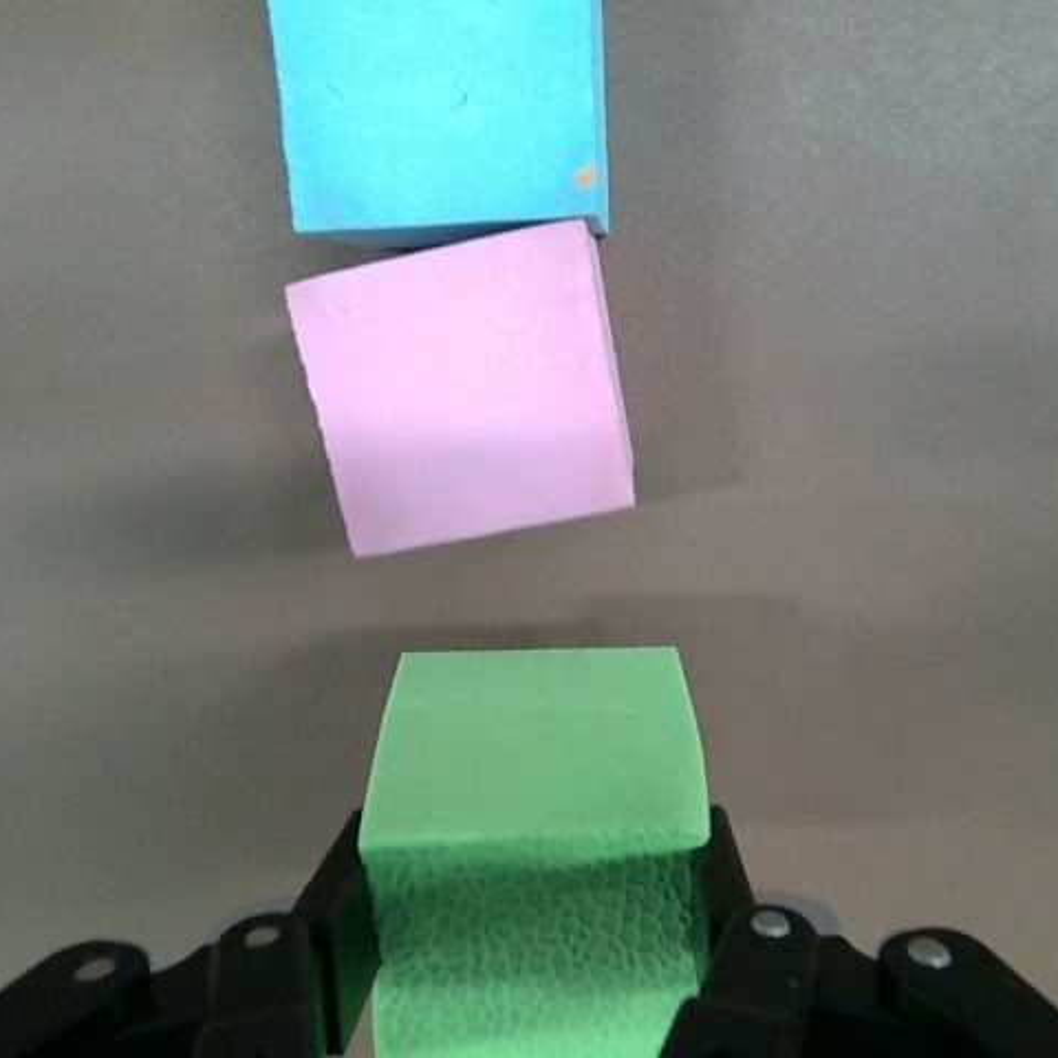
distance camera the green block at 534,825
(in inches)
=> approx. 5.5 inches
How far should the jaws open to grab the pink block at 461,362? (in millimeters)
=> approx. 60 millimeters
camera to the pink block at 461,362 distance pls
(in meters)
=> approx. 0.167 meters
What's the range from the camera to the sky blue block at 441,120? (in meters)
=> approx. 0.157 meters
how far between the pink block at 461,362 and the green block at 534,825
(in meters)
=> approx. 0.087 meters
